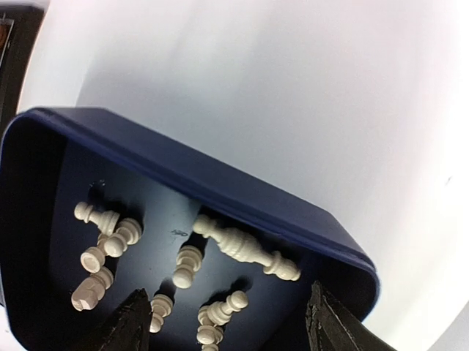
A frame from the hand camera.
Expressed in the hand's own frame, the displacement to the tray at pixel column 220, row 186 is 0.2 cm to the left, 4.3 cm up and 2.2 cm forward.
